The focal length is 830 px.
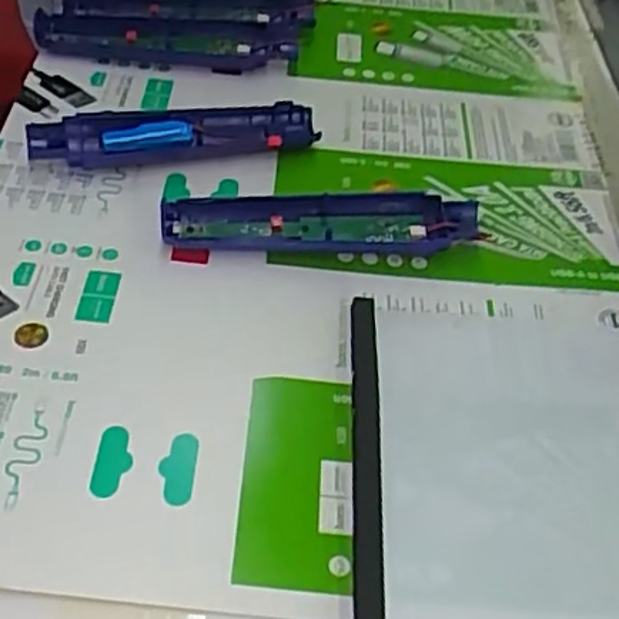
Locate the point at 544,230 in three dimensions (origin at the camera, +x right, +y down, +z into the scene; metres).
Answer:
(0.138, -0.047, 0.490)

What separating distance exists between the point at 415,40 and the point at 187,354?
35.0 cm

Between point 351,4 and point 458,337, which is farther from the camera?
point 351,4

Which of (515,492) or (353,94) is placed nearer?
(515,492)

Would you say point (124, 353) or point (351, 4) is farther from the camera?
point (351, 4)

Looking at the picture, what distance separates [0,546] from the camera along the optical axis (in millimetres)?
321

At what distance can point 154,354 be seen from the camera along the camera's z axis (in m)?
0.393

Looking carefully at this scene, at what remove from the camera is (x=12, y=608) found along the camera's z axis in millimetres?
309

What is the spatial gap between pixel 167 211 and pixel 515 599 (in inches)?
9.98

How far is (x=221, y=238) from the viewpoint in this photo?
44.3cm

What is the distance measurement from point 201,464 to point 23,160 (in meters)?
0.229

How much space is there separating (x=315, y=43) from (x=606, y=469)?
35.8 cm

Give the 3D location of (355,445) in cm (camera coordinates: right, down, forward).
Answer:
(2.1, 6.1, 37.3)

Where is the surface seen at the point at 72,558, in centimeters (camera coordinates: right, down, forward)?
(-9.3, 9.7, 32.3)

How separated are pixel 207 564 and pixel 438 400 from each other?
135 millimetres

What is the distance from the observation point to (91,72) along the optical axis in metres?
0.543

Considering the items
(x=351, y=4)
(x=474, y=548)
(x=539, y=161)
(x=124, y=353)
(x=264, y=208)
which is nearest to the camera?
(x=474, y=548)

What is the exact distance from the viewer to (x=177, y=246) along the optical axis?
43.8 cm

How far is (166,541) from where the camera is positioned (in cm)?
33.3

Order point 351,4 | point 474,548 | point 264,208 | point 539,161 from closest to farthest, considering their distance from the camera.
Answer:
point 474,548 → point 264,208 → point 539,161 → point 351,4

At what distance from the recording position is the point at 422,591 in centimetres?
33.0

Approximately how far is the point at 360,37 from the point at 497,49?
0.104 m

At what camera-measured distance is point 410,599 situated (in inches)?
12.90
